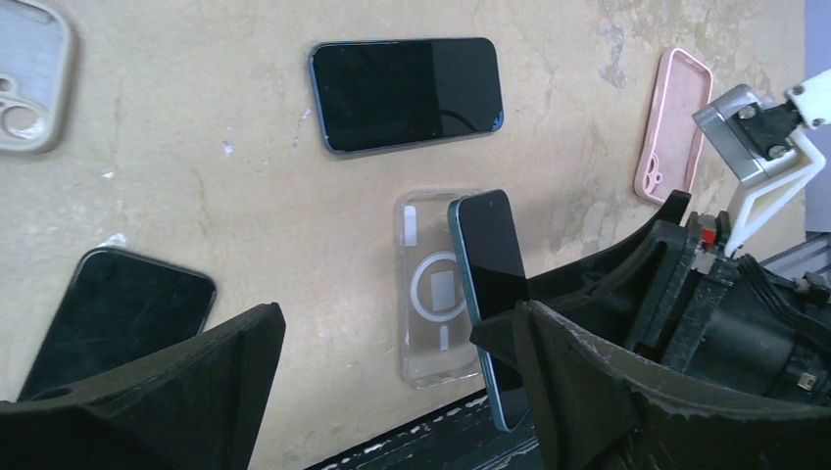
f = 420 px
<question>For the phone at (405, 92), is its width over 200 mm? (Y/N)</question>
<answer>N</answer>
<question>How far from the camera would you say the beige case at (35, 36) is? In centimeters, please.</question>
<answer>21.3 cm</answer>
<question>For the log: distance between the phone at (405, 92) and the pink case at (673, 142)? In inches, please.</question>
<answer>12.0 in</answer>
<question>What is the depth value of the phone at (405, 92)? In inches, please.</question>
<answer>11.7 in</answer>
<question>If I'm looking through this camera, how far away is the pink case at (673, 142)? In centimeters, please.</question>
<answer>43.2 cm</answer>
